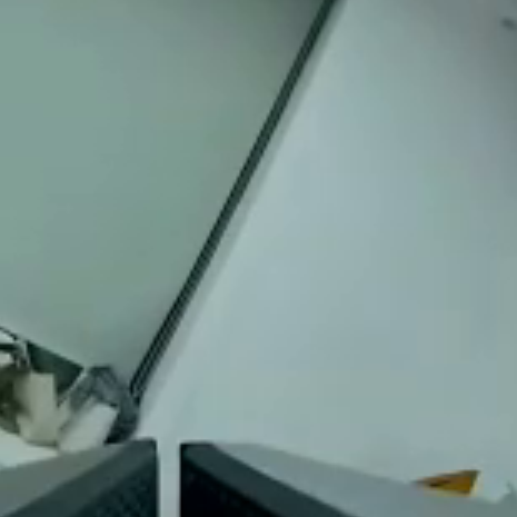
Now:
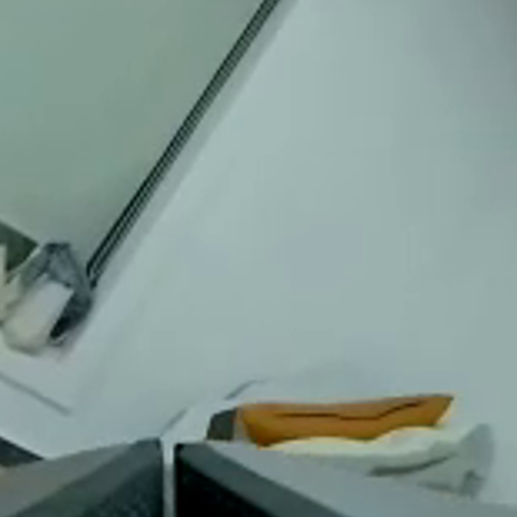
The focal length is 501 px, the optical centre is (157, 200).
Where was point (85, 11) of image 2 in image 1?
[105, 156]
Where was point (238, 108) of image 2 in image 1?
[249, 229]
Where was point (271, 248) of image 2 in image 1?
[296, 352]
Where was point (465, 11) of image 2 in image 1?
[448, 103]
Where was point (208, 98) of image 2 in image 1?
[223, 220]
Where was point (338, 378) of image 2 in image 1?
[377, 465]
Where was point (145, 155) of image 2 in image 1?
[172, 278]
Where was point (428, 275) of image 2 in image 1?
[452, 355]
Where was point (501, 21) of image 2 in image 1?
[486, 105]
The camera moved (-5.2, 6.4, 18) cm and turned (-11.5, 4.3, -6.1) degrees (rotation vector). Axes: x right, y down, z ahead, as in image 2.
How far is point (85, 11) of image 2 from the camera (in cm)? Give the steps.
In image 1: (105, 156)
Lens distortion: too large to triangulate
Estimated depth ≈ 153.8 cm
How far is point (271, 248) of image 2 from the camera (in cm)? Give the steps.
In image 1: (296, 352)
Lens distortion: too large to triangulate
Estimated depth ≈ 151.6 cm
